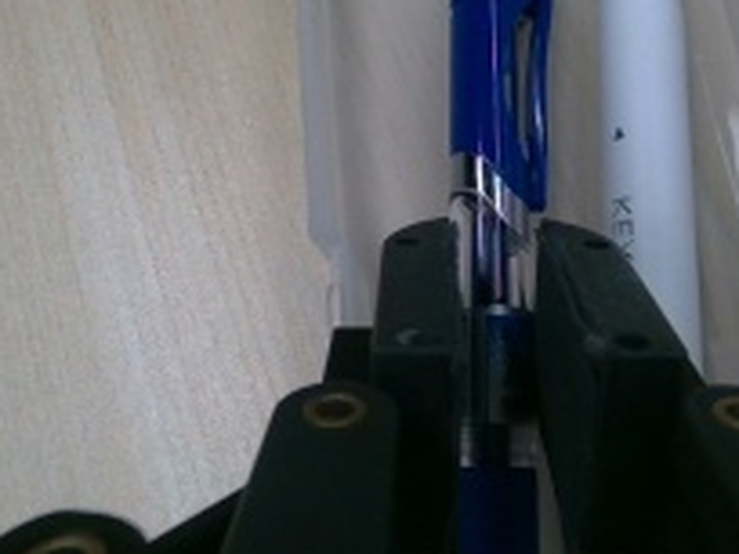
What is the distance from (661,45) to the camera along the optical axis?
11.0 centimetres

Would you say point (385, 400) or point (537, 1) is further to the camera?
point (537, 1)

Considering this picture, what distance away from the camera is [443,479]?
0.074m

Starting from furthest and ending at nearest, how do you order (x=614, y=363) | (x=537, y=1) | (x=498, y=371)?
(x=537, y=1) > (x=498, y=371) > (x=614, y=363)

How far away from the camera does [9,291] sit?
0.407 ft

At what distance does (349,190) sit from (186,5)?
0.045 m

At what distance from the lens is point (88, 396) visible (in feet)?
0.390

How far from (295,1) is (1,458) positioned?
0.278ft

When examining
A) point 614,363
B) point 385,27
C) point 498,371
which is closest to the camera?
point 614,363

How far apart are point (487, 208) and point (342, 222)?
0.113ft

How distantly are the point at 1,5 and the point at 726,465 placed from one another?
136 millimetres

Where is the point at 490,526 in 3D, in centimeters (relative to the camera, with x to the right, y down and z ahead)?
(1.3, 2.6, 8.4)

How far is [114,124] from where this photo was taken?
13.0cm

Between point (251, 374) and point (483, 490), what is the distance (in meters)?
0.044

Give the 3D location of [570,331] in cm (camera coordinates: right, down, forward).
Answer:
(1.9, 0.5, 7.5)

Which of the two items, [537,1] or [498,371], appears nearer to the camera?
[498,371]

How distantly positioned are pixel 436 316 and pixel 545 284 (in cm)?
1.6

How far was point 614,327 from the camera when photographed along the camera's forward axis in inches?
2.80

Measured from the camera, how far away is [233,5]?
0.134 metres

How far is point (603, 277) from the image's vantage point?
8.1 centimetres

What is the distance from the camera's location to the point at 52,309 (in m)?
0.123

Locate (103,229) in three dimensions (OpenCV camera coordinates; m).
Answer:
(-0.041, -0.008, 0.125)

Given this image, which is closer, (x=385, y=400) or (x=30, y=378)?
(x=385, y=400)
